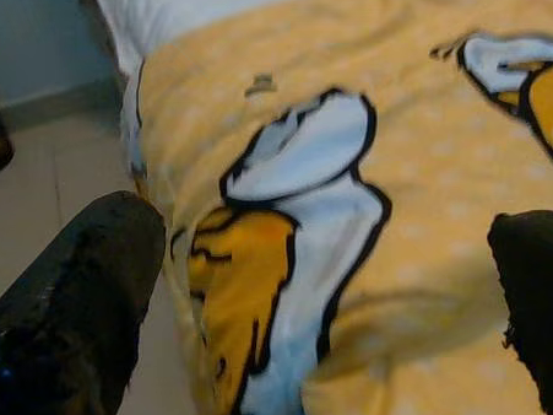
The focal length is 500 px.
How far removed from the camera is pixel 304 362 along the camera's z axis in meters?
0.22

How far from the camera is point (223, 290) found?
28.7 centimetres

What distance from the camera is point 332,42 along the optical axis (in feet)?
1.31

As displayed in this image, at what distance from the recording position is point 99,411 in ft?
0.24

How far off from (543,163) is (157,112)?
0.33 metres

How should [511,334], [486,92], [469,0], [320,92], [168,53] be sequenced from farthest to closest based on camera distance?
[168,53]
[469,0]
[320,92]
[486,92]
[511,334]

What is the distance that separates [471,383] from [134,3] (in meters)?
0.66

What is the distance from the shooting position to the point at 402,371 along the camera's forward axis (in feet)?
0.70

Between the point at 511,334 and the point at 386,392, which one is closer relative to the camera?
the point at 511,334

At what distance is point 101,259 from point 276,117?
28.1cm

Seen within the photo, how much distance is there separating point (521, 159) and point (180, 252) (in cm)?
23.3

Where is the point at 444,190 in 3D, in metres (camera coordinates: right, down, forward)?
(0.087, -0.008, 0.254)

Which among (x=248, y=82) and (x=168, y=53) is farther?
(x=168, y=53)

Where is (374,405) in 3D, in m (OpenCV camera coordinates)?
(0.040, 0.081, 0.208)

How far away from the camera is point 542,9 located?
14.12 inches

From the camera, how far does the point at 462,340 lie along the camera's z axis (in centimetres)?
21.6

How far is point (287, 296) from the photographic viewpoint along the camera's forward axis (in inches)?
9.54

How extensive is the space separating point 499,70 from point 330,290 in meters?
0.19

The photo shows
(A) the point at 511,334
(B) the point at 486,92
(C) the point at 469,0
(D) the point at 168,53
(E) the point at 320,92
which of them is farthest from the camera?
(D) the point at 168,53

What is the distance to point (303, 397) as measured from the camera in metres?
0.22

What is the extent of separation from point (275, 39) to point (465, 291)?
0.965 feet

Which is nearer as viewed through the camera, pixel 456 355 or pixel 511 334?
pixel 511 334

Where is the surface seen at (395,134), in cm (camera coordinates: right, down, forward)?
(7.2, -4.4, 29.8)
